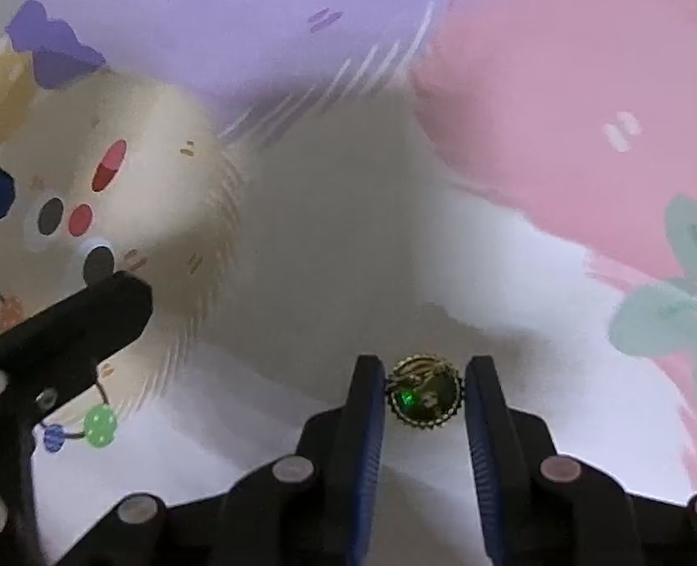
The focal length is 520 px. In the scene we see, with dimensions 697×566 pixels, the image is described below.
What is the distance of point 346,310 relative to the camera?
6.66 inches

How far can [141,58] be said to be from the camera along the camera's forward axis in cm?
22.1

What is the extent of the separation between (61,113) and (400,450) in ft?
0.75

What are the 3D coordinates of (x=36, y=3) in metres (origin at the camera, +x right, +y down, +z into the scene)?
(-0.226, -0.182, 0.268)

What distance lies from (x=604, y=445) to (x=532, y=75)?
0.13 m

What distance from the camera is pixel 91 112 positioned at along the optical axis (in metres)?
0.22

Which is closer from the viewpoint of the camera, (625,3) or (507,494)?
(507,494)

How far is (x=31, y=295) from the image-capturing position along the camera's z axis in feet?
0.68

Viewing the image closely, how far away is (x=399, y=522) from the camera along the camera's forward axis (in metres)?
0.15

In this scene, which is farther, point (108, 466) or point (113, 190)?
point (113, 190)

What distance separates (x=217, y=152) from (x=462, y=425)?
136 mm

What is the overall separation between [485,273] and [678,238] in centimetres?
6.9

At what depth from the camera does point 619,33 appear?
0.17 m

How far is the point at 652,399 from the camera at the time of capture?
13.9cm

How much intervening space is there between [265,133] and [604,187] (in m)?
0.13

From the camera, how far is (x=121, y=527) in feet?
0.23

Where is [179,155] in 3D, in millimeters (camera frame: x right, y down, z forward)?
(-71, -51, 200)

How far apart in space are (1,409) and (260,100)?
157 millimetres

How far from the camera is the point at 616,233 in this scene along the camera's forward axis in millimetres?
153

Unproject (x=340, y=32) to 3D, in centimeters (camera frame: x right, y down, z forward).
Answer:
(-0.6, -10.4, 19.6)

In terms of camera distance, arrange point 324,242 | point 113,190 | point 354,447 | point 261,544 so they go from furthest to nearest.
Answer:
point 113,190, point 324,242, point 354,447, point 261,544

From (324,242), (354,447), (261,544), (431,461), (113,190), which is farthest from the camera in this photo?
(113,190)

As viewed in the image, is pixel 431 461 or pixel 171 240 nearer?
pixel 431 461
